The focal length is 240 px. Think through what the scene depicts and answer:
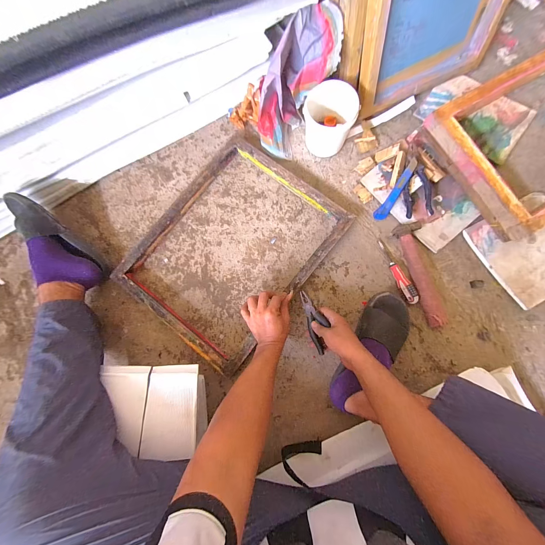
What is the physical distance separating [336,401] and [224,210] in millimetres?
536

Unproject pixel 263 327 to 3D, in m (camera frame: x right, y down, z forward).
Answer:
(-0.020, 0.119, 0.532)

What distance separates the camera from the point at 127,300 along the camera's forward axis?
0.633m

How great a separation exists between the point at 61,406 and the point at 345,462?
0.551m

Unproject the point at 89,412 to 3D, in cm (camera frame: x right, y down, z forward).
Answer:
(-32.9, 25.1, 43.9)

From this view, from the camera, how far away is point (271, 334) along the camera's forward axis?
51.7 cm

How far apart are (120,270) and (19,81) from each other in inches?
15.40

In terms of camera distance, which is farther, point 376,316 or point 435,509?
point 376,316

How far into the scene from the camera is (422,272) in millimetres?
588

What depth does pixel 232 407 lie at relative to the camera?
0.388 m

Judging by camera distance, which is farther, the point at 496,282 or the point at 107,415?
the point at 496,282

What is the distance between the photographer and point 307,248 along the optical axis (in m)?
0.646

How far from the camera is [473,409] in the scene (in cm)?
39.1

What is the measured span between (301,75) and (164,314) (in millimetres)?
659

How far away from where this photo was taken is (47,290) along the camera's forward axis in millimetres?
525

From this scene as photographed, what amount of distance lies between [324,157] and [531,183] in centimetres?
54.1

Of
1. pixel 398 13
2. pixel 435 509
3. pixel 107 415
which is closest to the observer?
pixel 435 509

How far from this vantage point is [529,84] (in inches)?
26.00

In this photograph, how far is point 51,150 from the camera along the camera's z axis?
57.8cm

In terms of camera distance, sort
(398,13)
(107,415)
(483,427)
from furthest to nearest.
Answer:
(398,13), (107,415), (483,427)

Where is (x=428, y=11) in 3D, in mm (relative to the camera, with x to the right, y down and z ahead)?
(342, -573, 535)

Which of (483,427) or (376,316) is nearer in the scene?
(483,427)

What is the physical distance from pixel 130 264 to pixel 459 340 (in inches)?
32.53
